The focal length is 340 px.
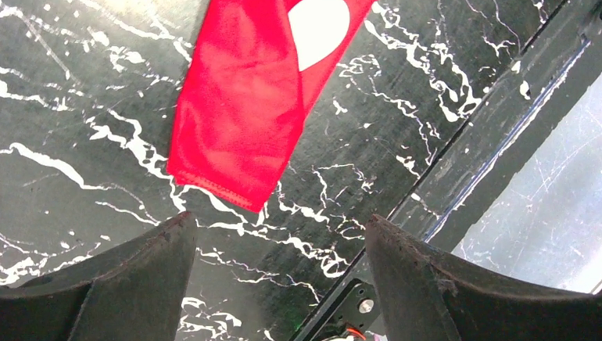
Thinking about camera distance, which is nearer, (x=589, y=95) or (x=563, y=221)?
(x=589, y=95)

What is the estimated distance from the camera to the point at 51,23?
0.196m

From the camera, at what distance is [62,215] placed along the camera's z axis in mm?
238

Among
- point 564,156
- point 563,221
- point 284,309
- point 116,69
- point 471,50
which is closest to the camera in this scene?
point 116,69

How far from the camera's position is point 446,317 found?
0.250ft

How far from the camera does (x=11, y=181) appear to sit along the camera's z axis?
0.712 feet

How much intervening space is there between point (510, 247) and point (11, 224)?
1.874 ft

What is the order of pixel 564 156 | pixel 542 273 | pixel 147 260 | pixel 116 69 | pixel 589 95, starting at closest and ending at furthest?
pixel 147 260 → pixel 116 69 → pixel 589 95 → pixel 564 156 → pixel 542 273

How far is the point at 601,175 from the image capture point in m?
0.511

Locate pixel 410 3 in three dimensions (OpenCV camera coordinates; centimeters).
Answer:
(9.1, -13.9, 28.7)

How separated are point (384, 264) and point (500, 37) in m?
0.316

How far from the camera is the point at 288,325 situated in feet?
1.222

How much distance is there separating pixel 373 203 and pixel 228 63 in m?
0.207

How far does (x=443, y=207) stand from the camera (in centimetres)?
40.1

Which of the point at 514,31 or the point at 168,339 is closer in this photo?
the point at 168,339

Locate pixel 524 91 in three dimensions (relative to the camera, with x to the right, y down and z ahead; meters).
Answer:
(0.246, -0.087, 0.383)

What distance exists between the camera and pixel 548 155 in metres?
0.440

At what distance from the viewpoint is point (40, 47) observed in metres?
0.198

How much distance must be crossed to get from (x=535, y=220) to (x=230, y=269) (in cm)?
43.4

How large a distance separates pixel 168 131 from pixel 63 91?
0.229 ft

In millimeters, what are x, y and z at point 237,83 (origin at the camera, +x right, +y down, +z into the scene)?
(-44, -59, 229)

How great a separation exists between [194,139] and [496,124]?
1.084 feet
